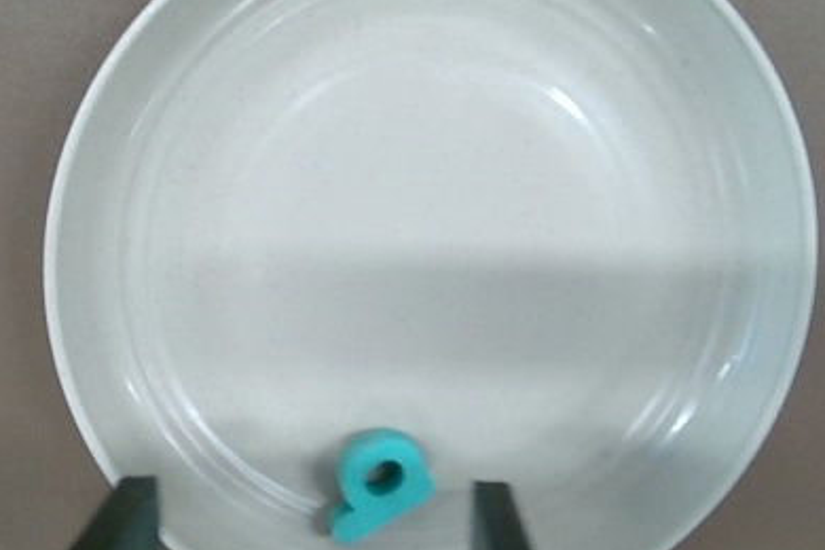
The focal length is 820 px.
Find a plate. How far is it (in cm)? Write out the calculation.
Position in the image: (441, 166)
Edge pixels: (61, 382), (794, 121)
Span in the image = sqrt((794 - 61)**2 + (382 - 121)**2) = 778 px
Real span ~ 19.7 cm
Depth = focal length * real span / span in the image = 820 * 19.7 / 778 = 20.8 cm
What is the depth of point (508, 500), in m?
0.14
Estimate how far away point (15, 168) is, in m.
0.22
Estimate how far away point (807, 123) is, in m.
0.24
